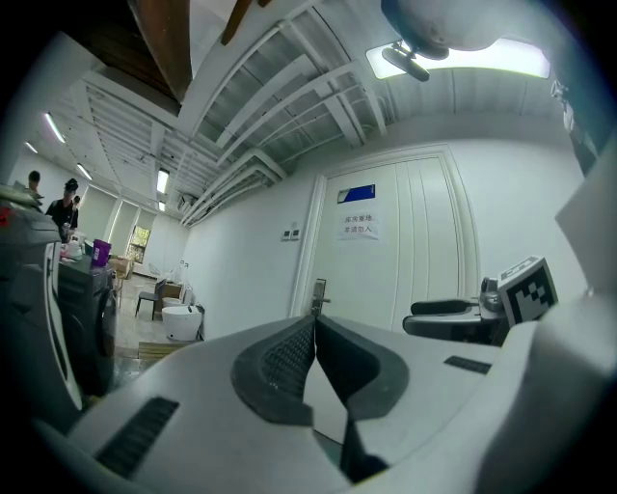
- I'm trying to figure out if the point at (303, 273) or the point at (337, 145) is closer to the camera. Which?
= point at (303, 273)
- Using depth, how far is the point at (199, 285) from the point at (271, 235)? Measure in centimetres. Number only.
= 220.7
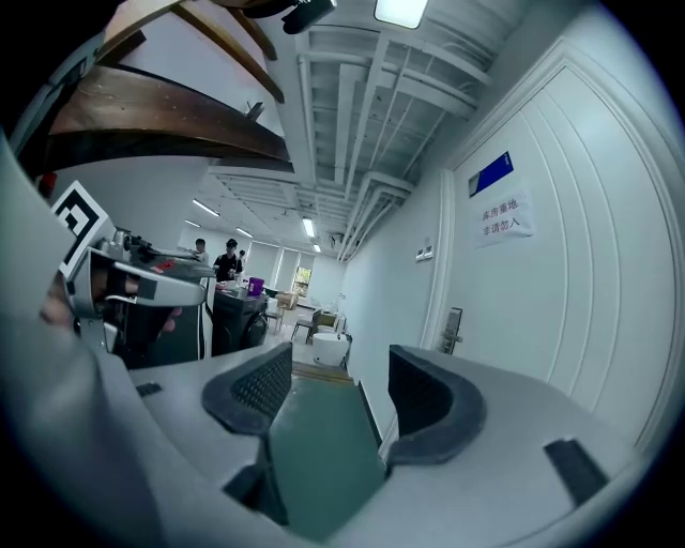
- I'm trying to figure out if the point at (322, 261) or the point at (336, 358) is closer to the camera. Which?
= point at (336, 358)
- Using depth, how far is the point at (265, 260) from the point at (352, 384)? Measure in centimetres. Number only.
= 366.9
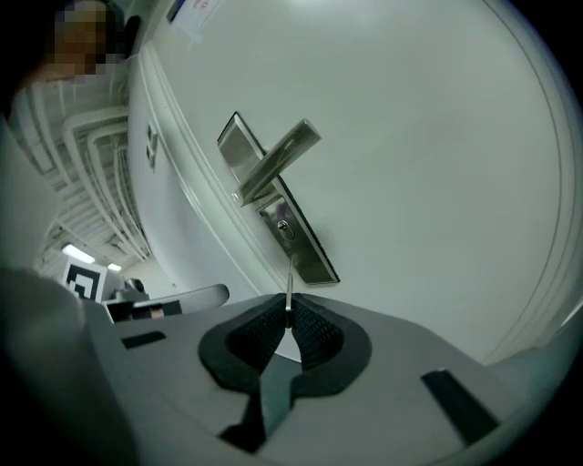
- I'm trying to figure out if the point at (217, 198) or the point at (393, 212) is closer to the camera. Which?
= point at (393, 212)
- Using depth, how far is the point at (393, 212) from the point at (228, 276)? Measure in centimetres. Number only.
= 50.2
